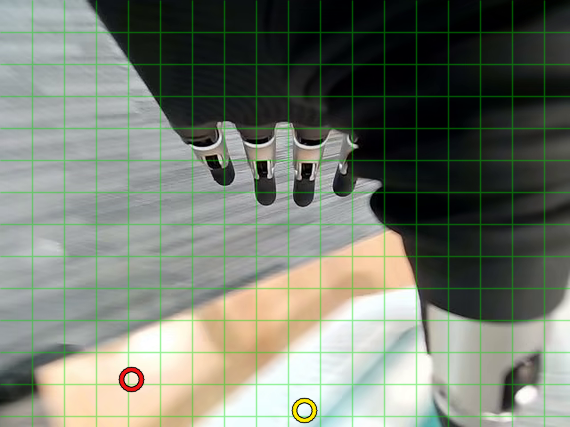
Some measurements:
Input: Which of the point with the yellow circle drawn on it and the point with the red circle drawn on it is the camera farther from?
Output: point with the red circle drawn on it
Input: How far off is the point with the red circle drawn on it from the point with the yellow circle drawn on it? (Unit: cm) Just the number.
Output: 11.1
